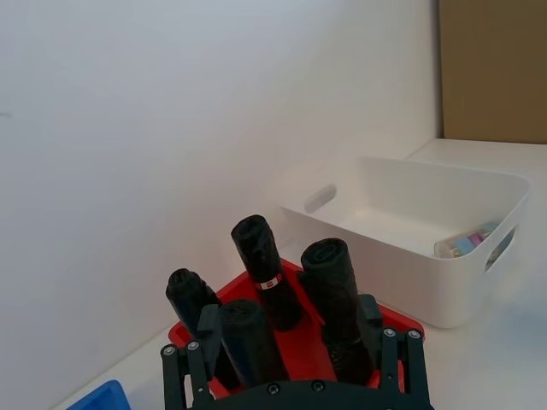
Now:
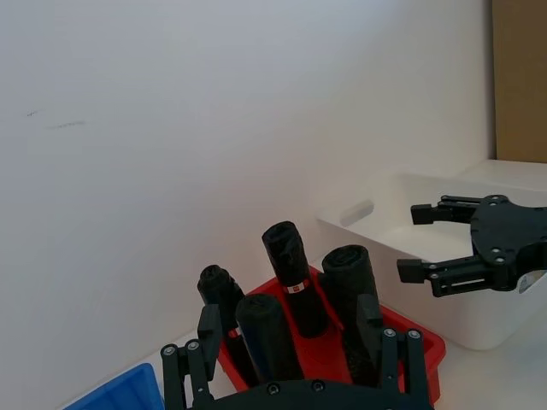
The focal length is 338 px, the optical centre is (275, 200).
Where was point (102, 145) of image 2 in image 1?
[38, 141]
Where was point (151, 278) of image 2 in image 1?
[108, 285]
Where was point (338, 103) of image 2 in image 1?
[297, 87]
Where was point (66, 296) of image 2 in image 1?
[6, 317]
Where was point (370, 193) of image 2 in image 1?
[332, 178]
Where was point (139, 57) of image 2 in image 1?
[75, 36]
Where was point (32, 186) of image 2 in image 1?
out of view
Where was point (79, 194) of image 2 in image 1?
[12, 199]
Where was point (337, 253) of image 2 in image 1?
[314, 248]
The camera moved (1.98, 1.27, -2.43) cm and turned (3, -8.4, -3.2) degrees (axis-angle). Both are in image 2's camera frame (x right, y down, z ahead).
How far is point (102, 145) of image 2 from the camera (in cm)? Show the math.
In image 1: (38, 141)
Lens distortion: small
Without the rotation = (38, 141) rotated by (-3, 8.4, 3.2) degrees = (110, 153)
Disparity in x = 110 − 102 = 8 px, too small to triangulate
Estimated depth ≈ 43.4 cm
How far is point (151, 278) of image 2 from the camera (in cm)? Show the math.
In image 1: (108, 285)
Lens distortion: small
Without the rotation = (108, 285) rotated by (-3, 8.4, 3.2) degrees = (159, 291)
Disparity in y = 291 − 278 = 13 px
Pixels from centre = 291 − 200 = 91 px
Depth = (focal length × move down − pixels from centre × move ahead) ÷ disparity = (338 × 1.27 − 91 × (-2.43)) ÷ 13 = (429.26 − (-221.13)) ÷ 13 = 650.39 ÷ 13 = 50.0 cm
